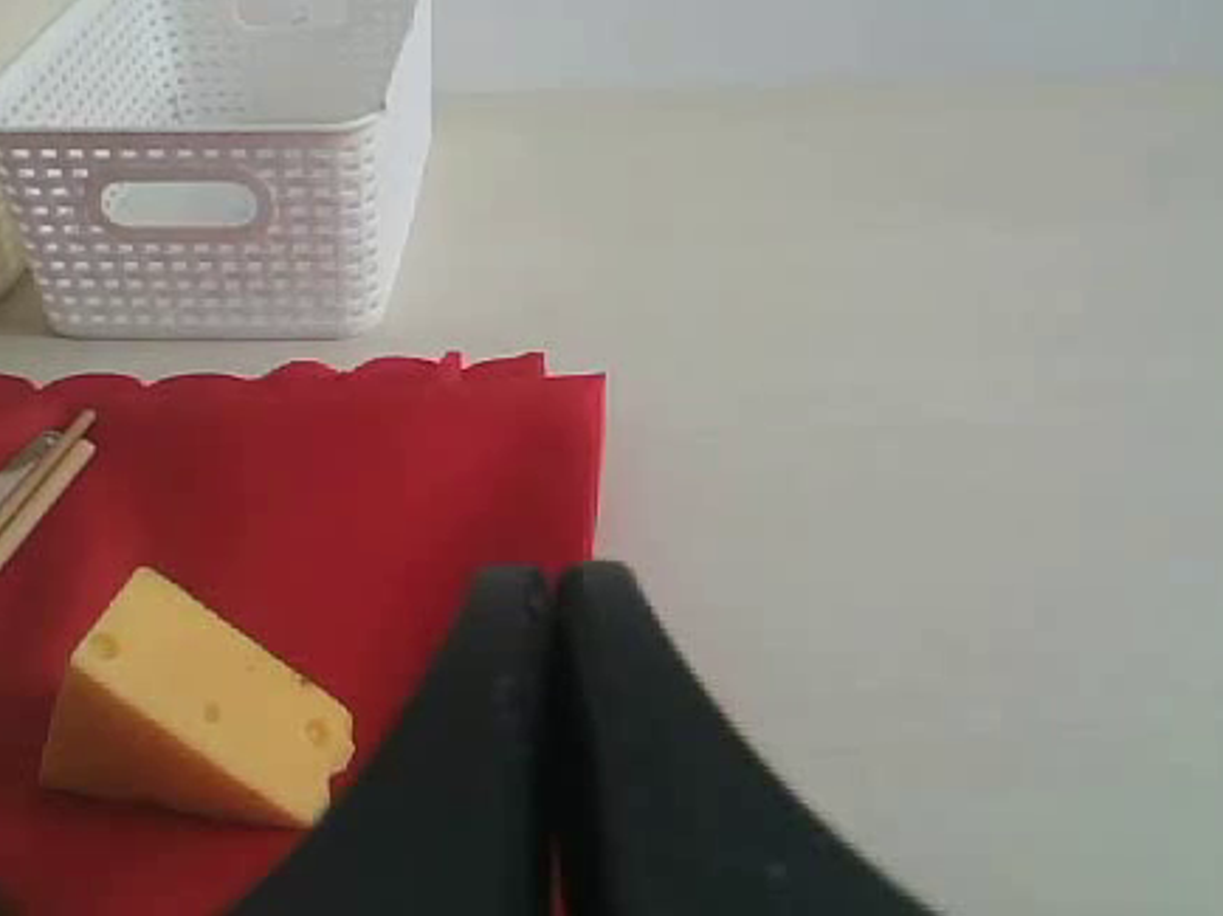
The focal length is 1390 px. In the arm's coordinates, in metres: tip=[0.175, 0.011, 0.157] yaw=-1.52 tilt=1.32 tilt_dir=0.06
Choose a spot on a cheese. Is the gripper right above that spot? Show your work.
Cheese: at (195, 700)
Where the gripper would land: below the image
Gap right in the image ≈ -0.080 m
Gap up in the image ≈ 0.133 m
Image right, in the arm's axes = (cos(yaw), sin(yaw)) = (cos(-1.52), sin(-1.52)) = (0.051, -0.999)
Image up, in the arm's axes = (-sin(yaw), cos(yaw)) = (0.999, 0.051)
Move = gap right × image right + gap up × image up = -0.080 × (0.051, -0.999) + 0.133 × (0.999, 0.051) = (0.129, 0.087) m
Goal = tip + move = (0.175, 0.011) + (0.129, 0.087) = (0.304, 0.098) m
Length of the move = √(0.129² + 0.087²) = 0.156 m
Lined up (within 0.02 m)? 0.156 ≥ 0.02, so no
